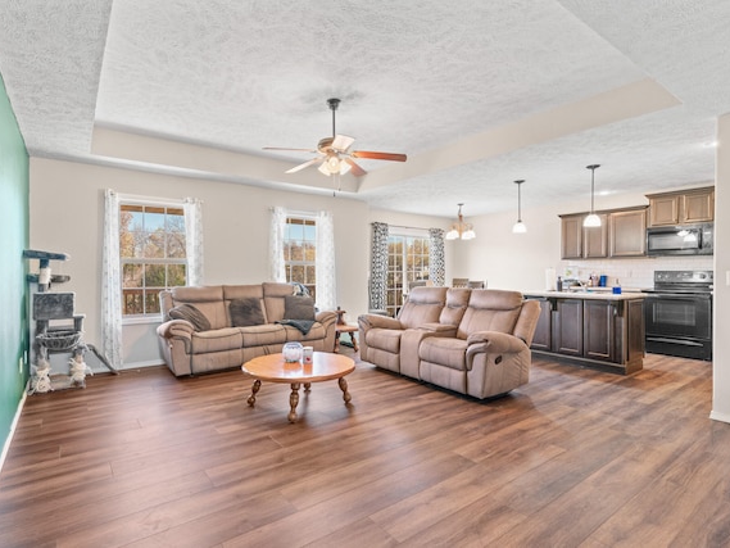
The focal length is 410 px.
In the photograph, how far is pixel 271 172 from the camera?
19.2 feet

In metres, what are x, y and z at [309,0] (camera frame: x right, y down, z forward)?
(-0.33, -1.64, 2.45)

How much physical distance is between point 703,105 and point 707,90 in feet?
1.16

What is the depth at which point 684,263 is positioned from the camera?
21.2 feet

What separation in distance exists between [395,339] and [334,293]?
96.8 inches

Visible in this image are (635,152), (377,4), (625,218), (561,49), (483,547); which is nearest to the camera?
(483,547)

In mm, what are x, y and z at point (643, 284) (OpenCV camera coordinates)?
(4568, 170, 6843)

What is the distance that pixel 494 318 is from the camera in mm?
4446

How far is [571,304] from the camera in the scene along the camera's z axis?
5.40 metres

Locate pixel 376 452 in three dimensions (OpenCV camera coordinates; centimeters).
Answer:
(8, 122, 279)

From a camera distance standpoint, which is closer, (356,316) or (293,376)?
(293,376)

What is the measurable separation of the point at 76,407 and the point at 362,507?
3013 millimetres

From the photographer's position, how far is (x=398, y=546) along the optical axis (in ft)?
6.09

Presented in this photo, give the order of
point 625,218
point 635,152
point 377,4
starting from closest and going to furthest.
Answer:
1. point 377,4
2. point 635,152
3. point 625,218

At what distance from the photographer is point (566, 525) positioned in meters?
2.02

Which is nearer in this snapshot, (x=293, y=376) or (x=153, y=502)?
(x=153, y=502)

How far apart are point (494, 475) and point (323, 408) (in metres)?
1.63

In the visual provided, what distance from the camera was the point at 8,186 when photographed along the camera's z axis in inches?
116

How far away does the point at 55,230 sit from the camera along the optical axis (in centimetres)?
473

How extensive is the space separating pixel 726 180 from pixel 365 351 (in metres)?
3.89

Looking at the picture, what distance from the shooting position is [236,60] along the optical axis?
3.11m

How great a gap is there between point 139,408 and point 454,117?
4212 mm

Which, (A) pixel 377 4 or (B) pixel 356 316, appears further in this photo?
(B) pixel 356 316
